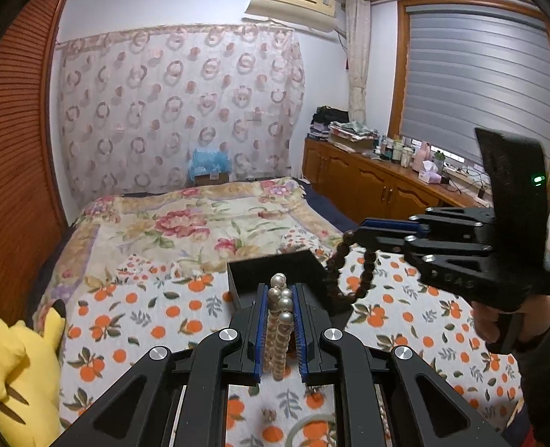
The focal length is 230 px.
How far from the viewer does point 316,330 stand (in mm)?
79

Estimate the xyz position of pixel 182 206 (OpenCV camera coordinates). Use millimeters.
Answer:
(-509, -95, 1191)

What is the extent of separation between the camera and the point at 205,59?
152.2 cm

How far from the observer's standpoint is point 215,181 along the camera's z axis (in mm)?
1859

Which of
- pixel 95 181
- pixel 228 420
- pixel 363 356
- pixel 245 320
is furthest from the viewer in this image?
pixel 95 181

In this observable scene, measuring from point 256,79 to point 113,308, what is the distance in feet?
6.840

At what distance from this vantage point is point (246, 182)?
1.486m

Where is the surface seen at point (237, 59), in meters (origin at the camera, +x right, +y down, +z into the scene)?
(-0.338, -1.454, 1.622)

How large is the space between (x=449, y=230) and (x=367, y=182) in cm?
158.4

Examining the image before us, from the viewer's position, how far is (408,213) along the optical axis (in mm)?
1300

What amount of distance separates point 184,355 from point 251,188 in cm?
140.1

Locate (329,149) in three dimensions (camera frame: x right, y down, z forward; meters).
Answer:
(0.494, -0.673, 1.958)

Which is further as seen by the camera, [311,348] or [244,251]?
[244,251]

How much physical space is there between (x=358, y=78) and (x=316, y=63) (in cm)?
45.4

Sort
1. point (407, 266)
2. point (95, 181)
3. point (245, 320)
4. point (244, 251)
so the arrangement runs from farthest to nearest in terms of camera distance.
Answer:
point (95, 181)
point (244, 251)
point (407, 266)
point (245, 320)

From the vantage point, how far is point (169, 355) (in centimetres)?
6.2

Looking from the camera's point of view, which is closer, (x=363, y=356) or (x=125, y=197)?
(x=363, y=356)

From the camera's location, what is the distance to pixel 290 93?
6.394 ft

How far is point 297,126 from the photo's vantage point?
7.163ft

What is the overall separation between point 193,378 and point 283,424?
0.663 ft

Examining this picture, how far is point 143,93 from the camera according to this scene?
1.446m

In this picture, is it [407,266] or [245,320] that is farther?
[407,266]

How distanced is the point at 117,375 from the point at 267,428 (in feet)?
0.616
